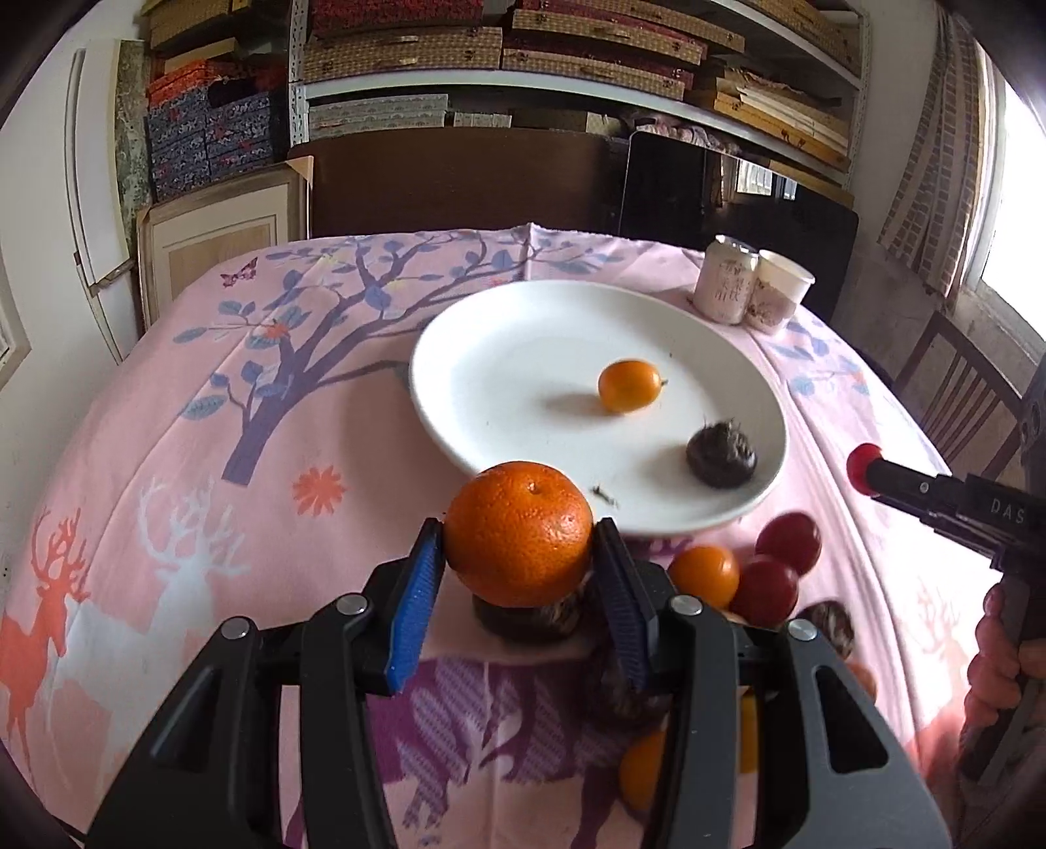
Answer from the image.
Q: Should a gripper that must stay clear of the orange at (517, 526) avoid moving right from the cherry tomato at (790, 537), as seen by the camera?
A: No
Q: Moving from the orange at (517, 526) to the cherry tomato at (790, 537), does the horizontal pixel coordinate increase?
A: Yes
